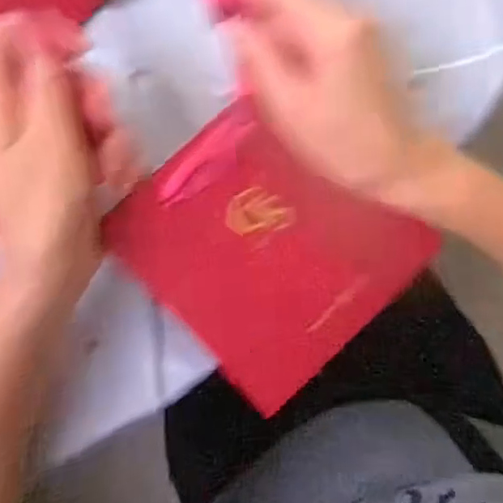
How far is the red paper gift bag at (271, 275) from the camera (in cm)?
28.7
